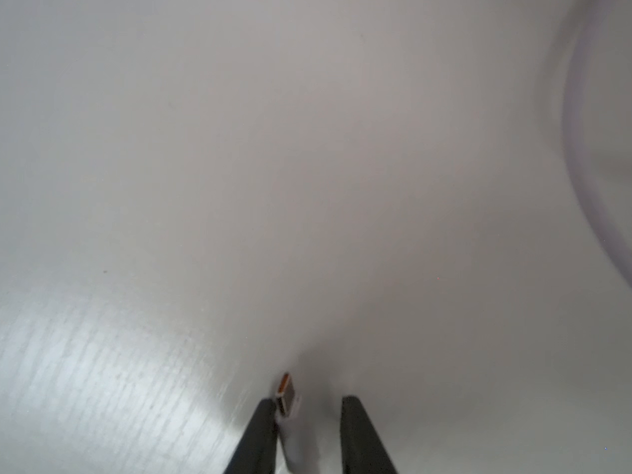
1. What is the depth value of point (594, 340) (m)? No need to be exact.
The depth is 0.11 m.
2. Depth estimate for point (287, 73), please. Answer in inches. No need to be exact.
Roughly 3 in.
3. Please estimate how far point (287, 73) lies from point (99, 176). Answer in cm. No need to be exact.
Just about 6 cm.
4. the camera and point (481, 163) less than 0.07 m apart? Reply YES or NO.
NO
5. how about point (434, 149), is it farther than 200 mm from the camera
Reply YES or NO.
NO
